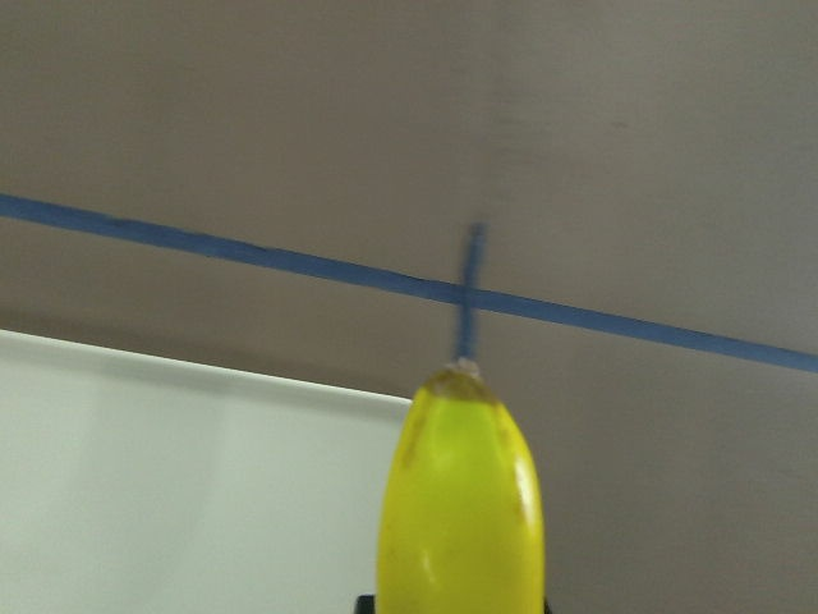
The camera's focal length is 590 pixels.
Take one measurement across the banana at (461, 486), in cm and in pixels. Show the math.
Physical span ≈ 3.6 cm
Endpoints: (386, 486), (538, 486)
Span in the image = 538 - 386 = 152 px
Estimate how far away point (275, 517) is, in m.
0.28
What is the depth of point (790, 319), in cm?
36.1
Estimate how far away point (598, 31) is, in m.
0.34
